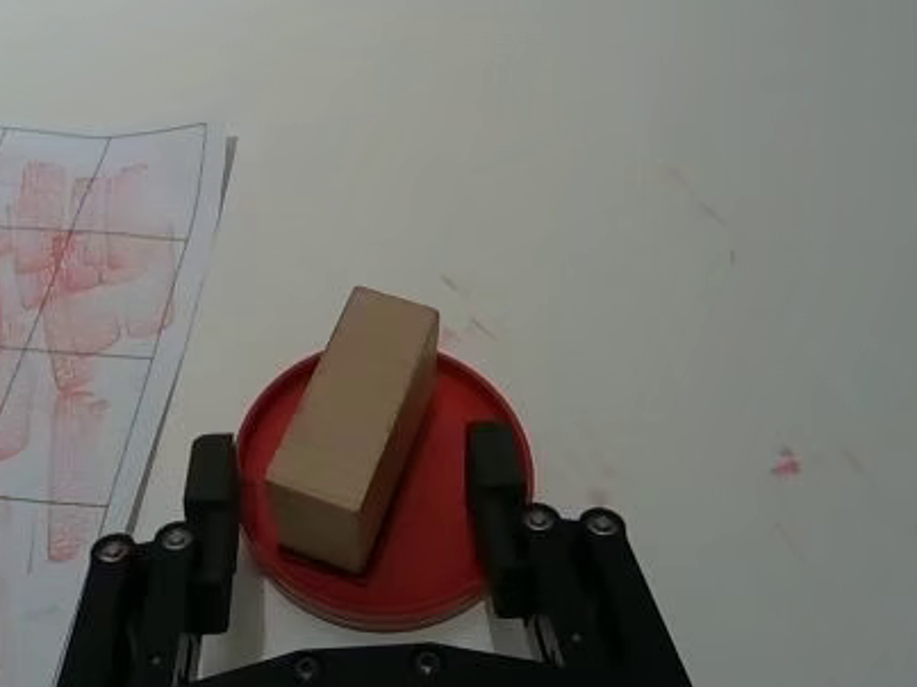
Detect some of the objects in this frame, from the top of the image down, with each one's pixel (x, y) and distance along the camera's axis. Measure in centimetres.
wooden block: [335, 469]; 16.0 cm
red round lid: [424, 569]; 17.5 cm

